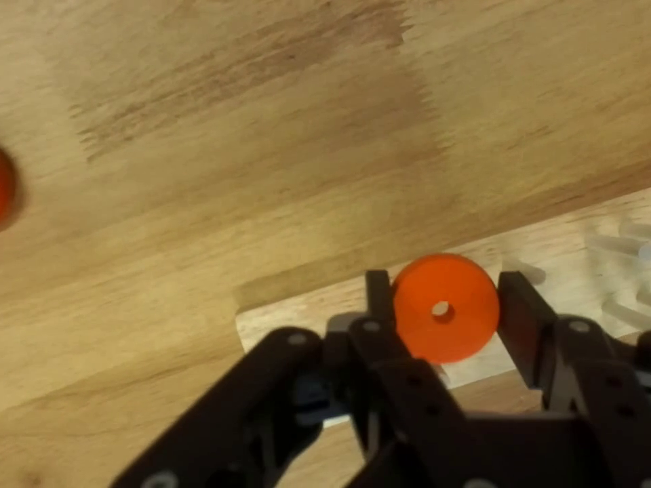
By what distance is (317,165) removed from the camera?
197 millimetres

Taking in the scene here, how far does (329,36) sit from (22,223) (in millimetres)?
140

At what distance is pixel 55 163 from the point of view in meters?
0.20

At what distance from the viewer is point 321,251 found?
20.0cm

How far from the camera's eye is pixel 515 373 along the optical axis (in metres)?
0.20

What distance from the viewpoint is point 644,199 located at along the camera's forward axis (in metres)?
0.18

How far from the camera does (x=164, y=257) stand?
20.2 centimetres

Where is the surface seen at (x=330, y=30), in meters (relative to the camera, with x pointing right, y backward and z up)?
(0.002, -0.192, 0.082)

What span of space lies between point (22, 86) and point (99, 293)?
84 millimetres

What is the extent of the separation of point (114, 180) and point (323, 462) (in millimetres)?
143

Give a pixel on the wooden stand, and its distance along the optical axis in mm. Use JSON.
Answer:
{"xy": [575, 280], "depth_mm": 187}

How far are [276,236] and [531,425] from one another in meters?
0.13

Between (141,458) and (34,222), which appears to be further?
(34,222)

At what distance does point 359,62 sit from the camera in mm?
193

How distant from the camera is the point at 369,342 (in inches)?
4.67

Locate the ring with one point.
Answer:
(464, 294)

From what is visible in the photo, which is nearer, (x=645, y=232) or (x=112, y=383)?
(x=645, y=232)

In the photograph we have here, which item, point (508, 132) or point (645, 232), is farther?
point (508, 132)

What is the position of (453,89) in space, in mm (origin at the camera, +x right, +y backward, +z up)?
(50, -193, 61)
